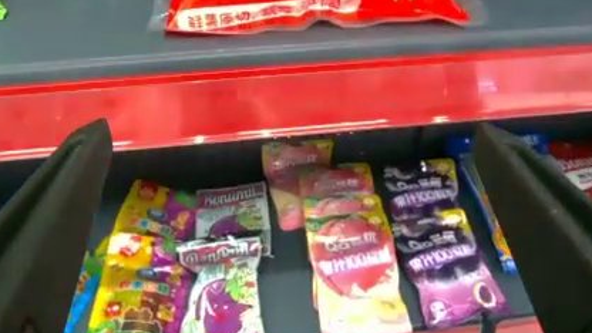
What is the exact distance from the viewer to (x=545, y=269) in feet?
0.326

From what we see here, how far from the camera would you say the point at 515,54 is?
0.277m

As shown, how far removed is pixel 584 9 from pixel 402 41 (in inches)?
5.16

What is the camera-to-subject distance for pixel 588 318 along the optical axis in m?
0.087

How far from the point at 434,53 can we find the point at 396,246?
42.8 centimetres

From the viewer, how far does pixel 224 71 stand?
0.252 metres

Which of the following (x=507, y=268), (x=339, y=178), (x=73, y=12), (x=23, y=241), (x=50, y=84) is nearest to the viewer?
(x=23, y=241)

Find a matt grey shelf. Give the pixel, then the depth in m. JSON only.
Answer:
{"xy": [90, 23], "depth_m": 0.276}

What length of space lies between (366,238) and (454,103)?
14.67 inches

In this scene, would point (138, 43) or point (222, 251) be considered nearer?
point (138, 43)

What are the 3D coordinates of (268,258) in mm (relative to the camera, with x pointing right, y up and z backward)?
(-39, -125, -638)

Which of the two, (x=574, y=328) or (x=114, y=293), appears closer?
(x=574, y=328)

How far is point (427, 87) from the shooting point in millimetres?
273

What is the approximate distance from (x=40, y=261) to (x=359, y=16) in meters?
0.239

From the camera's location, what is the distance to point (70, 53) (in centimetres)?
25.3

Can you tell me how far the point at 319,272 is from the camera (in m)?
0.610

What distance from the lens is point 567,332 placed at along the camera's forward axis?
94 mm

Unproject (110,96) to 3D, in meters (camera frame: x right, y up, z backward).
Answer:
(-0.100, 0.038, -0.245)
